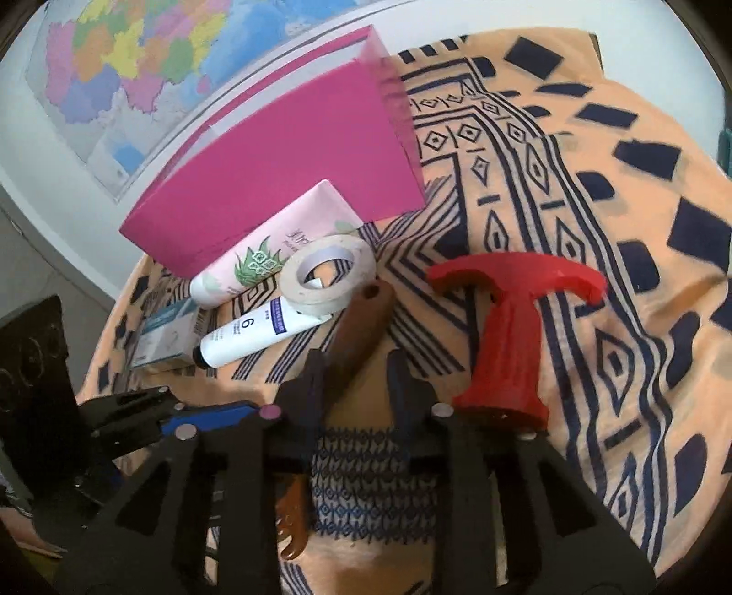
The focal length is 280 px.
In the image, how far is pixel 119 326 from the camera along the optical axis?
0.347 metres

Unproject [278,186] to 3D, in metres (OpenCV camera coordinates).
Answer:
(-0.049, -0.065, 0.170)

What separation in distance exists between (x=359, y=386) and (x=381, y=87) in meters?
0.156

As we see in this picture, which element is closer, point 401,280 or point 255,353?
point 401,280

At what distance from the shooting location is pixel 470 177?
167 mm

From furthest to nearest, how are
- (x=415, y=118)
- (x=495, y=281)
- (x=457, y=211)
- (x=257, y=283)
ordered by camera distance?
(x=415, y=118)
(x=257, y=283)
(x=457, y=211)
(x=495, y=281)

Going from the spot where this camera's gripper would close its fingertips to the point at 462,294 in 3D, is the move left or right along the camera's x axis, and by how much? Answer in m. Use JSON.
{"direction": "right", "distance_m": 0.051}

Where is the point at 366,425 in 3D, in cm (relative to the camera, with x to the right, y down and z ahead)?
(0.5, 6.1, 11.4)

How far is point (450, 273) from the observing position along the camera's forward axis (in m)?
0.125

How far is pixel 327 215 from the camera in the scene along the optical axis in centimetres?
18.1

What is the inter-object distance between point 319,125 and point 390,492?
0.578 ft

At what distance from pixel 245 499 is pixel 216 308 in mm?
206

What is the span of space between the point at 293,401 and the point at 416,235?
121mm

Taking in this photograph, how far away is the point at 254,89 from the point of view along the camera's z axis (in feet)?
0.986

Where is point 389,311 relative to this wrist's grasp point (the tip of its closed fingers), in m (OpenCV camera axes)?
(0.016, -0.025, 0.006)

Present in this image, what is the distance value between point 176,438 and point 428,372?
10.0 cm

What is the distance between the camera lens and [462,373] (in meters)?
0.108

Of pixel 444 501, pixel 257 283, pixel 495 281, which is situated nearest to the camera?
pixel 444 501

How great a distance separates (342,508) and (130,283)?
0.568 m

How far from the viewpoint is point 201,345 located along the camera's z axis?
16.9cm

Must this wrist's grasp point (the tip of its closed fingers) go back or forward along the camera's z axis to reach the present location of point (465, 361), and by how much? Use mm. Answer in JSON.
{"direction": "back", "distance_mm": 19}

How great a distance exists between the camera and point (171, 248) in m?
0.239

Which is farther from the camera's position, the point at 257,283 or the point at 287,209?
the point at 257,283

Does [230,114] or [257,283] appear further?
[230,114]

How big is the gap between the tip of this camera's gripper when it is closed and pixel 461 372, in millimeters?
48

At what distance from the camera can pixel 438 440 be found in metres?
0.067

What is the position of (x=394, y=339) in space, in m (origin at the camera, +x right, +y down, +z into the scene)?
(0.019, 0.025, 0.133)
